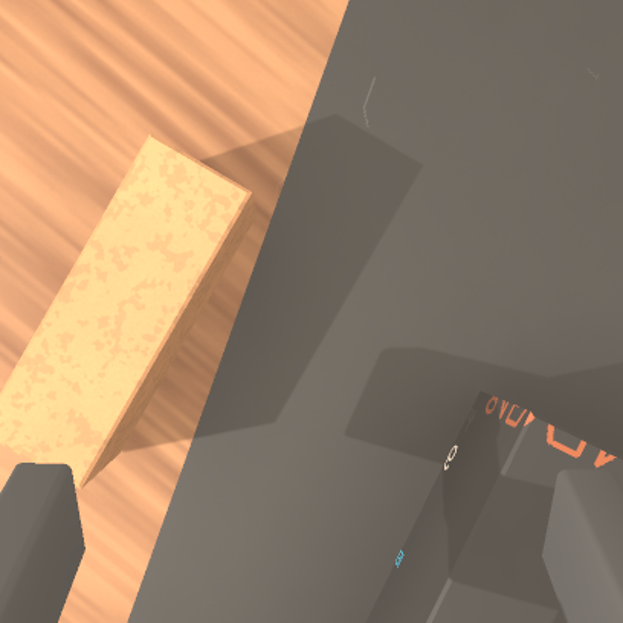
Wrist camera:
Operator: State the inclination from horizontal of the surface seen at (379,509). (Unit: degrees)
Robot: 0
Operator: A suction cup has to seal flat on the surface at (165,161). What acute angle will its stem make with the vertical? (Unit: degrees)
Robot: 0
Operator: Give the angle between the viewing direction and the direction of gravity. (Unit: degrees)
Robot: 3
